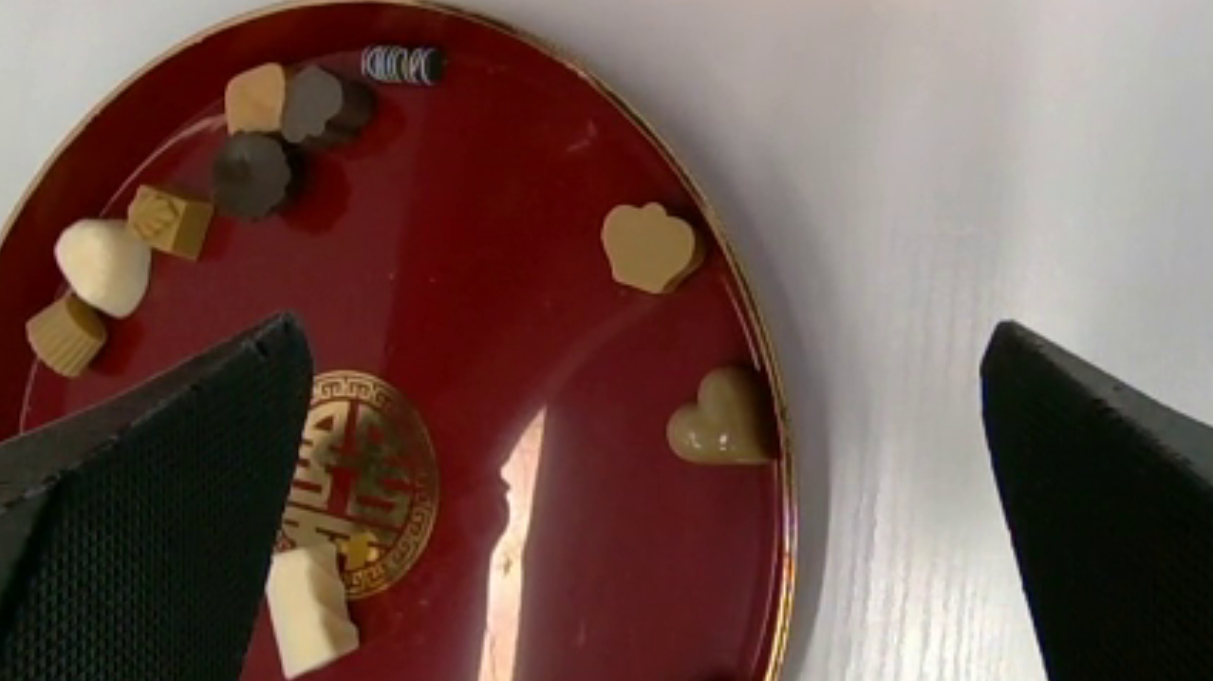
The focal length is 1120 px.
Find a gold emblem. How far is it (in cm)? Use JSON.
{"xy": [351, 482], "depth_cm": 34.8}
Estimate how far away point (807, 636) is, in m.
0.299
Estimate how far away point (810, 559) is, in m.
0.302
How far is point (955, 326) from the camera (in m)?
0.297
